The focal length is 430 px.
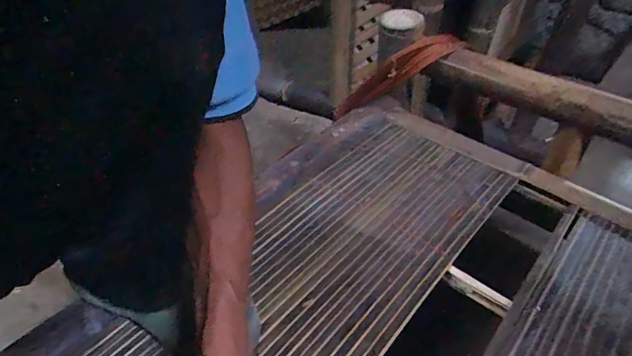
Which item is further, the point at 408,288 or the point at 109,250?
the point at 408,288

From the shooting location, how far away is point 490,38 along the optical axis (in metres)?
0.934

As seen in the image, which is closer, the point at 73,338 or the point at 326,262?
the point at 73,338

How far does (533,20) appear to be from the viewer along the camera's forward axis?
79.1 centimetres

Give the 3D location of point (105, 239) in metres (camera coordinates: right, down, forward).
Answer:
(-0.221, 0.065, 0.447)

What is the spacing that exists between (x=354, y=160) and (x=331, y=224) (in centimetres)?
12.5

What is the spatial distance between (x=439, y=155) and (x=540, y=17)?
0.335m

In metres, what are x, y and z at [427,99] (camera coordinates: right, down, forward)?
(0.210, -0.149, 0.804)

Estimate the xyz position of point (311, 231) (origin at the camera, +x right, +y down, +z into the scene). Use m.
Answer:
(-0.007, 0.073, 0.577)

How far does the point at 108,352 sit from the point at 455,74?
0.679m

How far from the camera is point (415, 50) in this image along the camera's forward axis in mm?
703

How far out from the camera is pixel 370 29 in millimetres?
1107

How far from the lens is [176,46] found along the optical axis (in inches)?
17.47

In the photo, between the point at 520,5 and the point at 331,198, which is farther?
the point at 520,5

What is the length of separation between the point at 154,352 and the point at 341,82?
0.949 m

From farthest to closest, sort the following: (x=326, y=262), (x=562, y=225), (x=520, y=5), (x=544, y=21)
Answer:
(x=520, y=5) > (x=544, y=21) > (x=562, y=225) > (x=326, y=262)

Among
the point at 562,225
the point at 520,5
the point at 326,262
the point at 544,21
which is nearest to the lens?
the point at 326,262

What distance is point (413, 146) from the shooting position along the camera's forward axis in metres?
0.696

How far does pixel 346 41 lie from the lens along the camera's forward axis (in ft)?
3.956

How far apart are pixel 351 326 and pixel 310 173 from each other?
0.828 feet

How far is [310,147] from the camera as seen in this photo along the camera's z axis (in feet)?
2.224

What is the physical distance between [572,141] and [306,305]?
451 mm

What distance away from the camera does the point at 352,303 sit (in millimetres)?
491
